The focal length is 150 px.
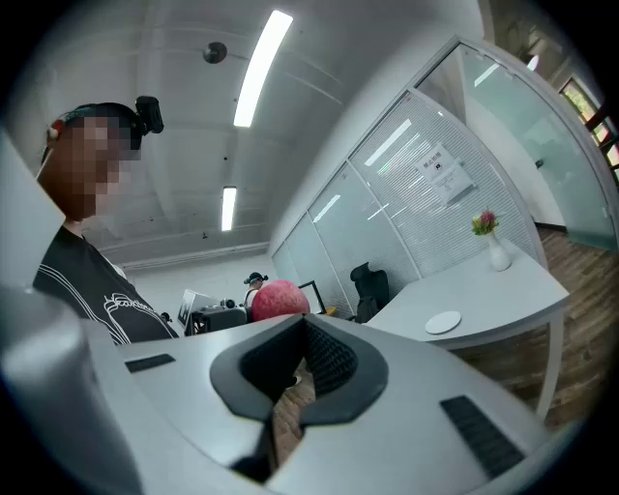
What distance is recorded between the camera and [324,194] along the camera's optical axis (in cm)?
224.1

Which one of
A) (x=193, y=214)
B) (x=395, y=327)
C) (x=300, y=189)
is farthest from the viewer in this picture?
(x=193, y=214)

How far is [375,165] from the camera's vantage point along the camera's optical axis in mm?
1483

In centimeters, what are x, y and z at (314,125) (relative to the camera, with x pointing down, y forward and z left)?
(-208.5, 211.6, -10.6)

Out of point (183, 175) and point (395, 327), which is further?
point (183, 175)

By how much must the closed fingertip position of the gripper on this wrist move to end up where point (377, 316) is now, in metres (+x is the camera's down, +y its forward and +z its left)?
(0.475, 0.856, -0.517)

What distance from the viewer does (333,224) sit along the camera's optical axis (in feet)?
7.221

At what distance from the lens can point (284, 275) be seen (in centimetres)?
389.6

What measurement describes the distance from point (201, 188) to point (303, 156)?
2.302 m

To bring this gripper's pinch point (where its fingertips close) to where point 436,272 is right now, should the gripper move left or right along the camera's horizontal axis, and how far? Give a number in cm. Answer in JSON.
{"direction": "right", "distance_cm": 123.5}

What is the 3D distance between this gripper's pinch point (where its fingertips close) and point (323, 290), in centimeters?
264.4

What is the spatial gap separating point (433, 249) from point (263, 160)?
3.255m

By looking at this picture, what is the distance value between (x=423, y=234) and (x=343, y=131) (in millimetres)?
1686

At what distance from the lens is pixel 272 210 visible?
12.832ft

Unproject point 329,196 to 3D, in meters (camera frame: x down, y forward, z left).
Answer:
(-0.746, 2.166, -0.315)

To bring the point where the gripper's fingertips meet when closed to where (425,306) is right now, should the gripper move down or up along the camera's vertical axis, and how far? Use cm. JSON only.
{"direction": "down", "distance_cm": 30.9}

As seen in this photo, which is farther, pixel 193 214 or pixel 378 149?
pixel 193 214

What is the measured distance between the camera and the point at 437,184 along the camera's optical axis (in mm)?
1008

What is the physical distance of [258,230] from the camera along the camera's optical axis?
4572mm

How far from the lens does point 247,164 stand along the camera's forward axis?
8.884 feet

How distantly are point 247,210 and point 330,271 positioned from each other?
285.1 centimetres

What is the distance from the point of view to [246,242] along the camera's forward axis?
478.1cm

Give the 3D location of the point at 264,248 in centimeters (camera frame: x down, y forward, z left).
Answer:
(11.6, 460.5, 142.6)

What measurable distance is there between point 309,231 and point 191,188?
2749mm

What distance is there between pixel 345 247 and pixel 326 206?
0.723 metres

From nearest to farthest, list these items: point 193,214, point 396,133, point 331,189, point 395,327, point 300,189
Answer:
point 395,327
point 396,133
point 331,189
point 300,189
point 193,214

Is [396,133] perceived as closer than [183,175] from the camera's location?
Yes
